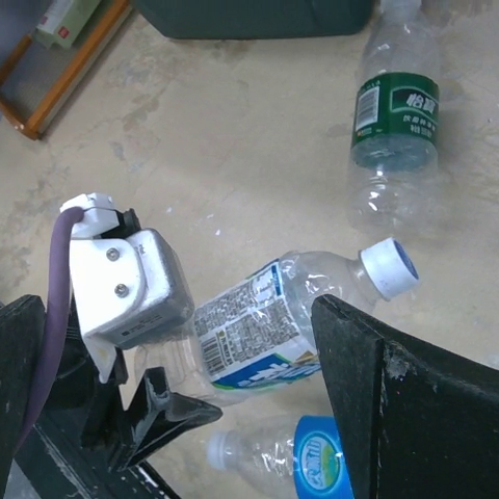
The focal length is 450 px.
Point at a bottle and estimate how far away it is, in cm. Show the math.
Pixel: (396, 207)
Opposite edges: (355, 119), (438, 119)
Apparent size = 438 - 355 = 83 px
Physical size ~ 6.1 cm
Distance from the camera = focal length * physical size / apparent size = 450 * 6.1 / 83 = 33.1 cm
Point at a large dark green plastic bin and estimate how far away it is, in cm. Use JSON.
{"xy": [246, 25], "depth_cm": 47.2}
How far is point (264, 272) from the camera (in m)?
0.27
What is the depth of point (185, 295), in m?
0.20
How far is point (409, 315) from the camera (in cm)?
35.4
